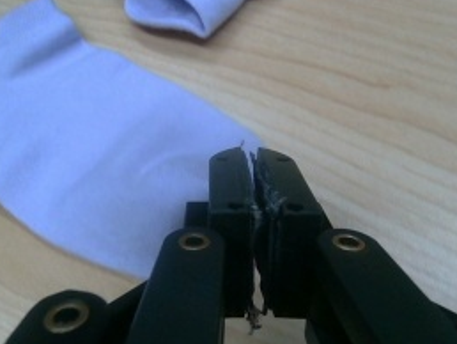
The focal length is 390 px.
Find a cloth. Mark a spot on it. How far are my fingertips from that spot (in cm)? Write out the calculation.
Where the fingertips would meet: pixel (240, 187), depth: about 11.2 cm
Cloth: pixel (84, 140), depth: about 15.8 cm
Ahead = object depth - fingertip depth = 15.8 - 11.2 = 4.6 cm
Right of the fingertips: about -6.1 cm
Down from the fingertips: about -1.6 cm
Distance = sqrt(ahead^2 + right^2 + down^2) = sqrt(4.6^2 + (-6.1)^2 + (-1.6)^2) = 7.8 cm
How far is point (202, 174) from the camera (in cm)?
14.5
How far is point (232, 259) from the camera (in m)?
0.08
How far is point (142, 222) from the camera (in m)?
0.14
